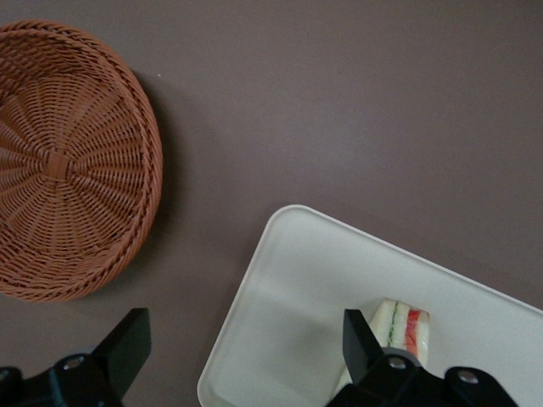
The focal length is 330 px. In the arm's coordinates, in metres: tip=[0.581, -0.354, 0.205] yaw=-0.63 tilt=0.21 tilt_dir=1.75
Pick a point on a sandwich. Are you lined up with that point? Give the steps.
Sandwich: at (405, 326)
Going straight down, the gripper lands at: (288, 251)
Error right in the picture: about 0.115 m
Error up in the picture: about -0.067 m
Picture right, in the arm's axes = (cos(yaw), sin(yaw)) = (cos(-0.63), sin(-0.63)) = (0.808, -0.589)
Picture up, in the arm's axes = (-sin(yaw), cos(yaw)) = (0.589, 0.808)
Move = error right * picture right + error up * picture up = 0.115 * (0.808, -0.589) + (-0.067) * (0.589, 0.808) = (0.053, -0.122) m
Target = tip + move = (0.581, -0.354) + (0.053, -0.122) = (0.634, -0.476) m
Distance to move = sqrt(0.053^2 + (-0.122)^2) = 0.133 m
Lined up (within 0.02 m)? 0.133 >= 0.02, so no
